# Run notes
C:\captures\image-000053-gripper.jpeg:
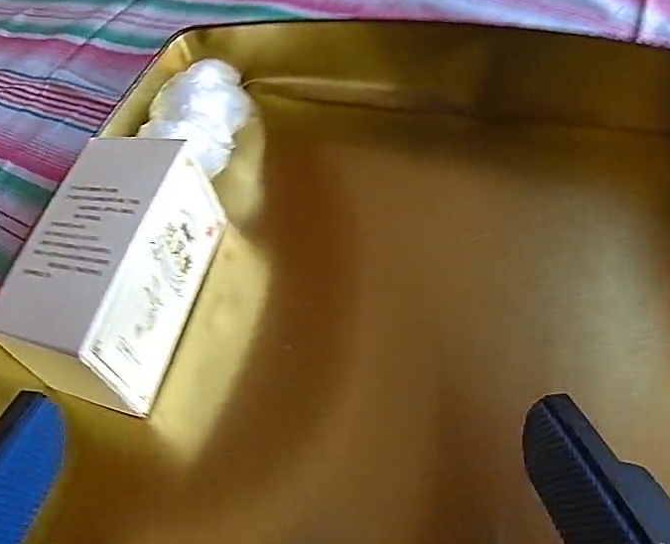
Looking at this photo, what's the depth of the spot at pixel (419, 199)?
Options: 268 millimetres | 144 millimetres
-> 268 millimetres
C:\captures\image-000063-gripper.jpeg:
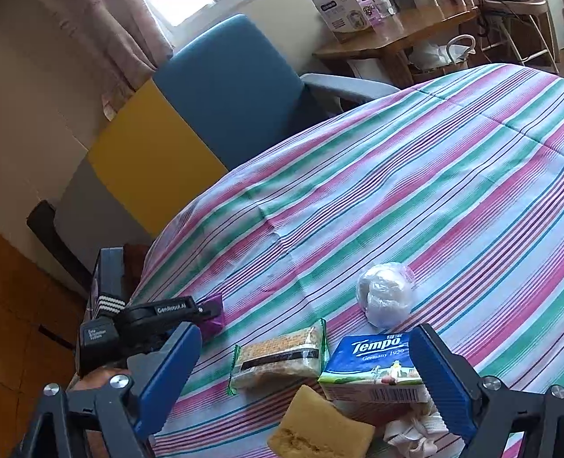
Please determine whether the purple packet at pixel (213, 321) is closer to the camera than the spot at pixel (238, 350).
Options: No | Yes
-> No
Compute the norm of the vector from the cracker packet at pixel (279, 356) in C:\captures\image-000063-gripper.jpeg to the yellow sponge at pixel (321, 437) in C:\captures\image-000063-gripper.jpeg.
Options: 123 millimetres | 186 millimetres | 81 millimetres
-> 81 millimetres
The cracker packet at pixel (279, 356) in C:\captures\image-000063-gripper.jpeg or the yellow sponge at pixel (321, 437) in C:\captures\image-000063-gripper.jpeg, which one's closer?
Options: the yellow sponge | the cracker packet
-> the yellow sponge
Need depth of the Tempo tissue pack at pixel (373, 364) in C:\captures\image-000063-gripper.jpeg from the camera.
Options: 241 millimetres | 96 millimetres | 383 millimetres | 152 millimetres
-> 152 millimetres
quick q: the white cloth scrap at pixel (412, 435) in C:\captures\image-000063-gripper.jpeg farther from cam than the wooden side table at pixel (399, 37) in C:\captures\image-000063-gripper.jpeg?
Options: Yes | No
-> No
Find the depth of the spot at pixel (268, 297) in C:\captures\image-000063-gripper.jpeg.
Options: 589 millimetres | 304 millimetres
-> 304 millimetres
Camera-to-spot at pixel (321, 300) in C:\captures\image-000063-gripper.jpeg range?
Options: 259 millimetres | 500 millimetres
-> 259 millimetres
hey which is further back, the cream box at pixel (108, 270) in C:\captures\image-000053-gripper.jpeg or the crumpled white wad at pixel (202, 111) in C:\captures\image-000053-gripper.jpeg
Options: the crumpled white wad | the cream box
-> the crumpled white wad
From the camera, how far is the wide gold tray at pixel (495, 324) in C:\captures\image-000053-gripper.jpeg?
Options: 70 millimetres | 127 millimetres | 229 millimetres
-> 229 millimetres
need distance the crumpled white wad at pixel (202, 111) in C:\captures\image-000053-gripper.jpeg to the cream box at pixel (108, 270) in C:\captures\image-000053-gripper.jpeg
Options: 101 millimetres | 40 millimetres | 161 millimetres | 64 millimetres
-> 101 millimetres
